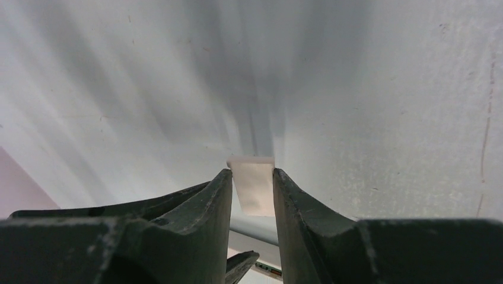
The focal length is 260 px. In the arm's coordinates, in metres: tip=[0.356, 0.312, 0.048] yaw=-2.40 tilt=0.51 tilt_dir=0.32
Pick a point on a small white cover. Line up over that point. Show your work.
Small white cover: at (254, 190)
Spot straight below the gripper: (252, 172)
Gap right in the picture ≈ 0.001 m
Gap up in the picture ≈ -0.015 m
Picture right, in the arm's axes = (cos(yaw), sin(yaw)) = (cos(-2.40), sin(-2.40)) = (-0.737, -0.675)
Picture up, in the arm's axes = (-sin(yaw), cos(yaw)) = (0.675, -0.737)
Move = gap right * picture right + gap up * picture up = 0.001 * (-0.737, -0.675) + (-0.015) * (0.675, -0.737) = (-0.011, 0.010) m
New position = tip + move = (0.356, 0.312) + (-0.011, 0.010) = (0.345, 0.322) m
Length of the move = sqrt((-0.011)^2 + 0.010^2) = 0.015 m
Already lined up (within 0.02 m)? 0.015 < 0.02, so yes
